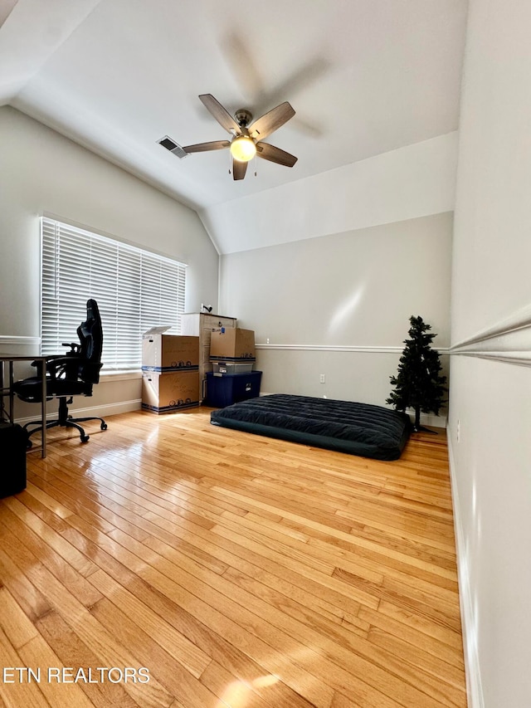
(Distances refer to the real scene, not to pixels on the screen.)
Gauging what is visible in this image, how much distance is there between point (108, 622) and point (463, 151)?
2.95 m

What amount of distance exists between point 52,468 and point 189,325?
263 centimetres

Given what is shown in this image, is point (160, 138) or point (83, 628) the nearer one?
point (83, 628)

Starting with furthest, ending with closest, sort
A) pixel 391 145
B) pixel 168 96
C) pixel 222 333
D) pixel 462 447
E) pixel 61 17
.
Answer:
pixel 222 333 → pixel 391 145 → pixel 168 96 → pixel 61 17 → pixel 462 447

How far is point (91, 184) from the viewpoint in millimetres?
3213

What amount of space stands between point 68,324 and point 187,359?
1.44 metres

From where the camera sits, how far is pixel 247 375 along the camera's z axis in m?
4.16

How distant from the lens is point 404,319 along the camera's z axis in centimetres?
340

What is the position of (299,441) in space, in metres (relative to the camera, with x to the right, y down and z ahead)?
(0.32, 0.81, 2.54)

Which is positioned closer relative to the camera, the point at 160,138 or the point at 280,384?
the point at 160,138

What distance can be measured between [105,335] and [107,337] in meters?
0.03

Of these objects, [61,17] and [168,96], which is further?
[168,96]

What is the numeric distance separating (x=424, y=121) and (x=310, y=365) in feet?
9.49

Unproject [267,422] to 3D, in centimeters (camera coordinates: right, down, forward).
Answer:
(2, 68, 274)

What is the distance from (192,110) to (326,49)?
1272 mm

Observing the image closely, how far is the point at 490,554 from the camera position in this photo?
1.85 feet

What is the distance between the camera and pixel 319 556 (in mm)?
1156

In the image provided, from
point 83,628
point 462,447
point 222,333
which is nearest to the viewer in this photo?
point 83,628

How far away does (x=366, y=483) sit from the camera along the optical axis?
1803mm

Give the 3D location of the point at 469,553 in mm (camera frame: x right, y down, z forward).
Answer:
(650, 636, 875)

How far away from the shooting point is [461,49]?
1.94 metres

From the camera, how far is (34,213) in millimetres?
2785

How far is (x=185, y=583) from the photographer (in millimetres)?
1021
